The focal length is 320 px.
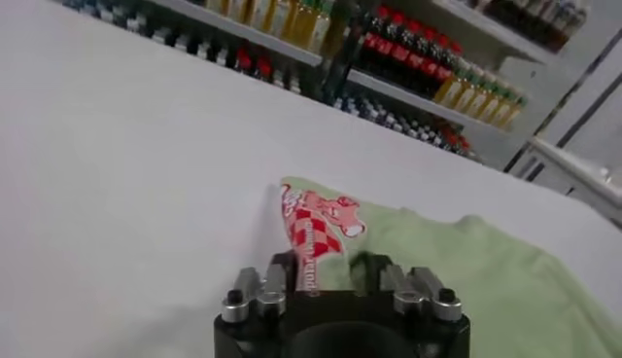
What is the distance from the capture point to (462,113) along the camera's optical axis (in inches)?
57.71

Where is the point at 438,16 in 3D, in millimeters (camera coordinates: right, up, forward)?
(601, 791, 1501)

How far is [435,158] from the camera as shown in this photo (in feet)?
1.855

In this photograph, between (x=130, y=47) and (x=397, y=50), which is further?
(x=397, y=50)

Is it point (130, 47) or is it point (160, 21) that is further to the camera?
point (160, 21)

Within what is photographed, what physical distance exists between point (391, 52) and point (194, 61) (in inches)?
39.59

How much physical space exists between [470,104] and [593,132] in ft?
6.054

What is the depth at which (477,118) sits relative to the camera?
58.70 inches

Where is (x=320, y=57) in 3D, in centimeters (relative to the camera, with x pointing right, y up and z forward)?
(3.3, 47.1, 119.8)

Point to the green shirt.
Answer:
[466,283]

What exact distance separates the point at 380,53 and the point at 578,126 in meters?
2.170

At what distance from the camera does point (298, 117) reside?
1.506ft

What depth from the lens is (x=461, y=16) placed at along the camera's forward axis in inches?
48.48

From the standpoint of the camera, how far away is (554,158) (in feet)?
4.259

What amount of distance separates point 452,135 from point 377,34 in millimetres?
667

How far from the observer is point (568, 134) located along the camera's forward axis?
98.53 inches

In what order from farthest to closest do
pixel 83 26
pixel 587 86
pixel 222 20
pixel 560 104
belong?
pixel 587 86 → pixel 560 104 → pixel 222 20 → pixel 83 26

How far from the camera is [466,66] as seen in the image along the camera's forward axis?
53.07 inches
